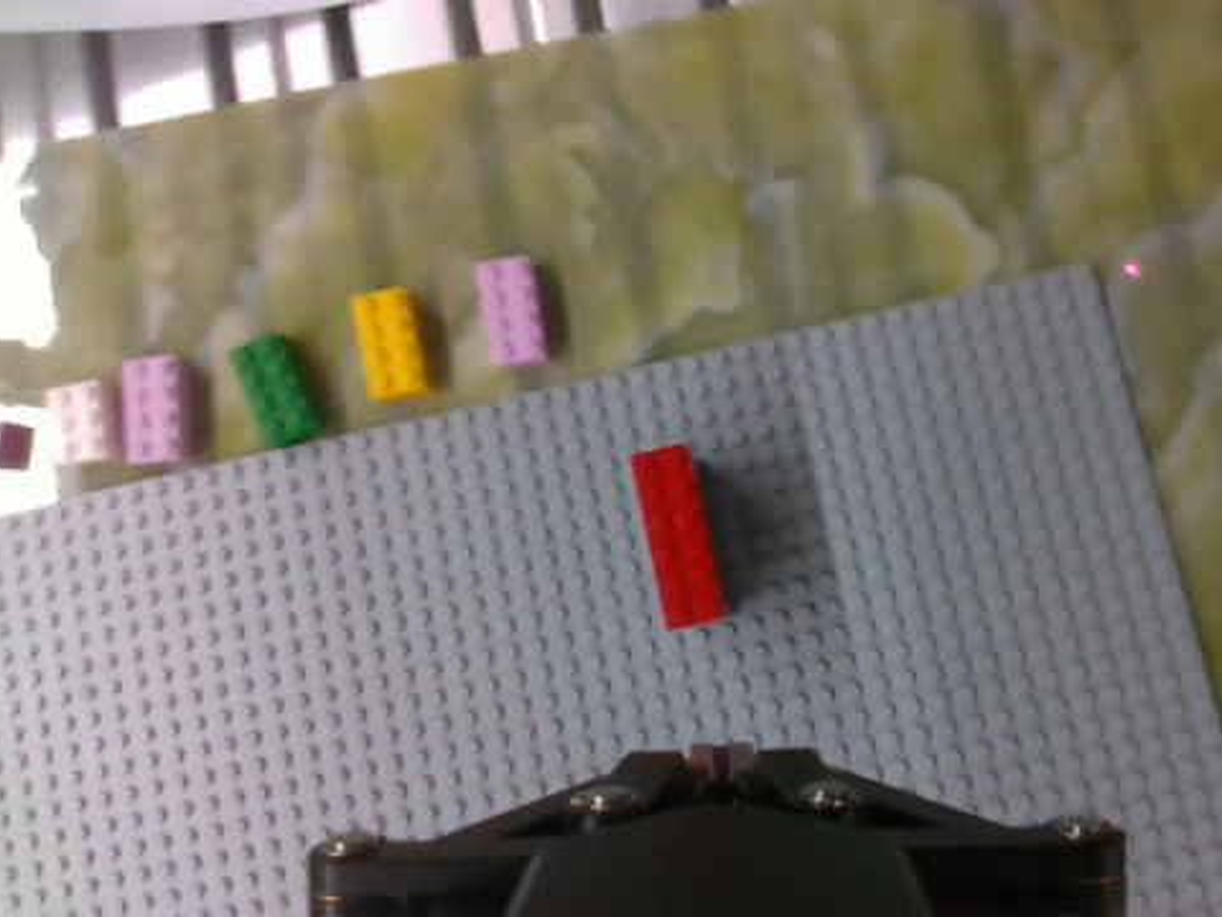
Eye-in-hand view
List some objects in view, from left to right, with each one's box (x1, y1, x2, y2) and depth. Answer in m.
1. light pink lego brick: [46, 380, 122, 466], 0.344 m
2. light pink lego brick: [122, 354, 188, 466], 0.344 m
3. green lego brick: [229, 334, 323, 448], 0.341 m
4. yellow lego brick: [351, 288, 430, 402], 0.341 m
5. light pink lego brick: [474, 255, 547, 369], 0.342 m
6. red lego brick: [631, 446, 726, 632], 0.299 m

